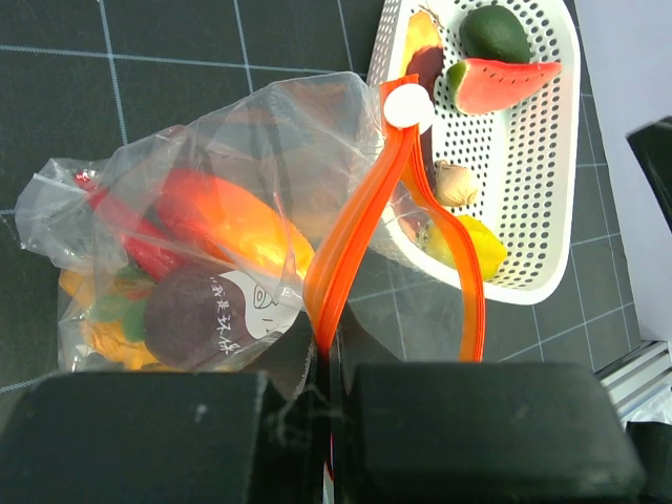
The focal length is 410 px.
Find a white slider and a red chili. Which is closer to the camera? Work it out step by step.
White slider: pixel (406, 107), depth ≈ 11.5 cm
Red chili: pixel (152, 257), depth ≈ 24.0 cm
Compare the depths: 11.5 < 24.0
Closer: white slider
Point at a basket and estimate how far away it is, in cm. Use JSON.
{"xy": [519, 149], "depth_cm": 47.4}
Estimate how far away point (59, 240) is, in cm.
25.5
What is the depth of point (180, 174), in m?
0.258
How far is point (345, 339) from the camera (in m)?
0.099
